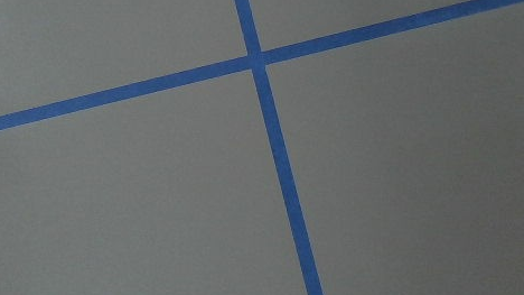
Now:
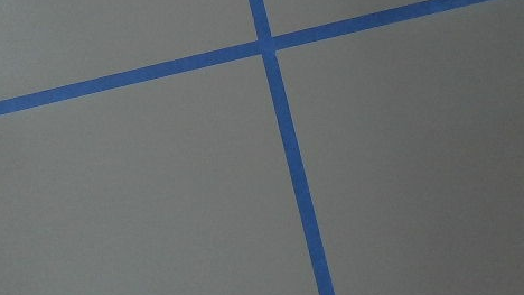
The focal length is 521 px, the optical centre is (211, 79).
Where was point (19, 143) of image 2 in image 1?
[14, 158]
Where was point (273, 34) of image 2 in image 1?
[263, 49]
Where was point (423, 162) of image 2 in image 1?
[412, 174]
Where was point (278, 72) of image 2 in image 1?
[268, 86]
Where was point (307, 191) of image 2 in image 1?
[297, 204]
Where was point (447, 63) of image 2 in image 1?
[434, 76]
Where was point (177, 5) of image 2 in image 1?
[168, 21]
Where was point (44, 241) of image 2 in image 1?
[39, 256]
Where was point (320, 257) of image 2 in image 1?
[311, 269]
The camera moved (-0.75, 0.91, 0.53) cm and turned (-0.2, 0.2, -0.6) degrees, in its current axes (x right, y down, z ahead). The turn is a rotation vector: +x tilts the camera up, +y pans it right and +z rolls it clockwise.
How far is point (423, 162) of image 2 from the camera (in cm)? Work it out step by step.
Same point in image 1: (412, 174)
Lens distortion: small
Corrected for the turn = (412, 174) rotated by (0.2, -0.2, 0.6) degrees = (409, 174)
Disparity in x = 409 - 423 = -14 px
Pixels from centre = 409 - 211 = 198 px
Depth = (focal length × move right - pixels from centre × move ahead) / disparity = (521 × (-0.75) - 198 × 0.53) / (-14) = (-390.75 - 104.94) / (-14) = -495.69 / (-14) = 35.4 cm
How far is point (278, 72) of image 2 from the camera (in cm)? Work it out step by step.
Same point in image 1: (268, 86)
Lens distortion: small
Corrected for the turn = (268, 86) rotated by (0.2, -0.2, 0.6) degrees = (266, 85)
Disparity in y = 85 - 72 = 13 px
Pixels from centre = 85 - 79 = 6 px
Depth = (focal length × move down - pixels from centre × move ahead) / disparity = (521 × 0.91 - 6 × 0.53) / 13 = (474.11 - 3.18) / 13 = 470.93 / 13 = 36.2 cm
